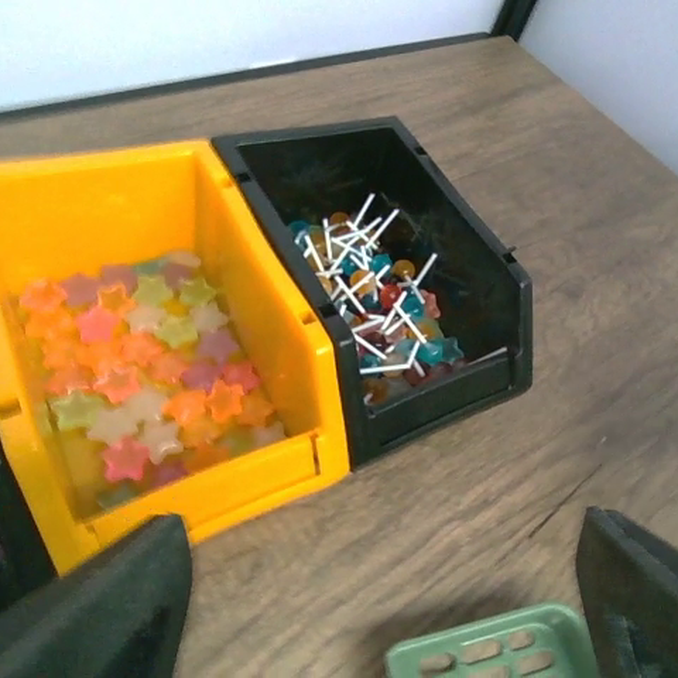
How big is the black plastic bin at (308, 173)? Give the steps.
True span: about 18.3 cm
Edges: (333, 124), (459, 417)
Span in pixels = sqrt((459 - 333)^2 + (417 - 124)^2) = 319 px
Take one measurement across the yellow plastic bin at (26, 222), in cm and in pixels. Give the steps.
True span: about 18.1 cm
Edges: (102, 153), (205, 537)
Span in pixels = sqrt((205 - 102)^2 + (537 - 153)^2) = 398 px
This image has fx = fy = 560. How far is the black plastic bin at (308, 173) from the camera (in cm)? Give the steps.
Depth = focal length * true span / span in pixels = 560 * 18.3 / 319 = 32.1 cm
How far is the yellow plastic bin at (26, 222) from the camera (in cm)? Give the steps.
Depth = focal length * true span / span in pixels = 560 * 18.1 / 398 = 25.5 cm
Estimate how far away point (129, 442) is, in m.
0.256
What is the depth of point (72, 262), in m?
0.287
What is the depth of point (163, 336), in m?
0.293
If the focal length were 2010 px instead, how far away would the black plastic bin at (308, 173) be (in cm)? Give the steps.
Depth = focal length * true span / span in pixels = 2010 * 18.3 / 319 = 115.3 cm
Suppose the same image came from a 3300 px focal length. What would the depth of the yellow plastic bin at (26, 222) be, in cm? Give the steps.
Depth = focal length * true span / span in pixels = 3300 * 18.1 / 398 = 150.1 cm
